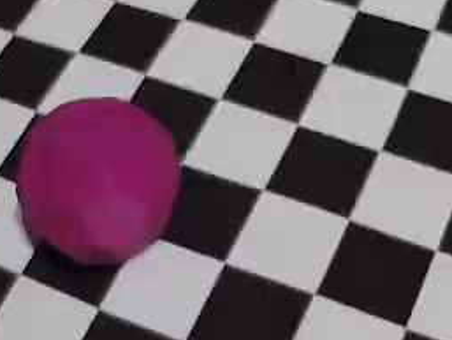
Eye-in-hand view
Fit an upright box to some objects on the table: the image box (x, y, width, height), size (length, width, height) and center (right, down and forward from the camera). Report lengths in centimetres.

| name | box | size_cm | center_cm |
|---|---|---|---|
| magenta ball | [18, 99, 163, 165] | [3.1, 2.9, 2.9] | [-2.5, 0.6, 19.8] |

